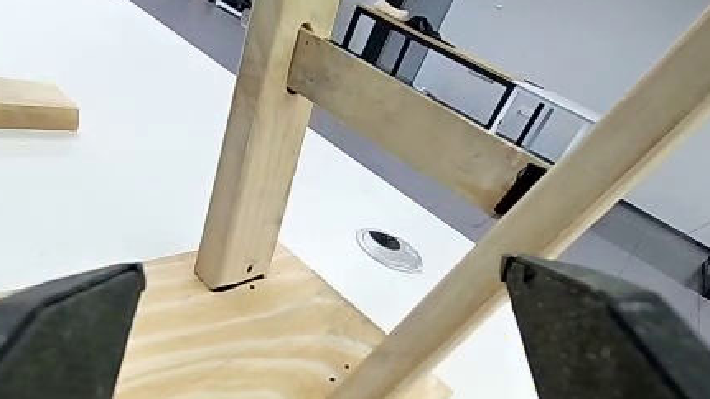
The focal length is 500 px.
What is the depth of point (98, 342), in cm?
8.2
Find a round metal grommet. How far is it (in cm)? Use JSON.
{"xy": [387, 249], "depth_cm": 39.3}
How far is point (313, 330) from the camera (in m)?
0.225
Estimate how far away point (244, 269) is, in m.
0.231
